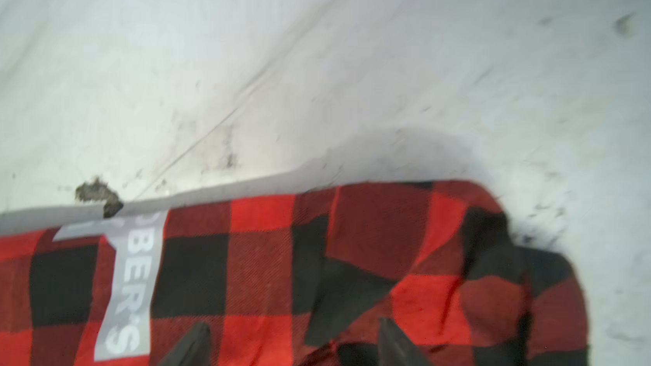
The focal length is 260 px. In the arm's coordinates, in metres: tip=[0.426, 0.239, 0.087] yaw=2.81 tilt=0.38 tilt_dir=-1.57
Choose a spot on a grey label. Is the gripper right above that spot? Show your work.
Grey label: at (127, 282)
Spot straight below the gripper: (297, 285)
Error right in the image ≈ -0.093 m
Error up in the image ≈ -0.003 m
Image right, in the arm's axes = (cos(yaw), sin(yaw)) = (cos(2.81), sin(2.81)) = (-0.946, 0.326)
Image up, in the arm's axes = (-sin(yaw), cos(yaw)) = (-0.326, -0.946)
Move = error right × image right + error up × image up = -0.093 × (-0.946, 0.326) + (-0.003) × (-0.326, -0.946) = (0.089, -0.027) m
Goal = tip + move = (0.426, 0.239) + (0.089, -0.027) = (0.515, 0.212) m
Length of the move = √(0.089² + (-0.027)²) = 0.093 m
Lined up (within 0.02 m)? 0.093 ≥ 0.02, so no
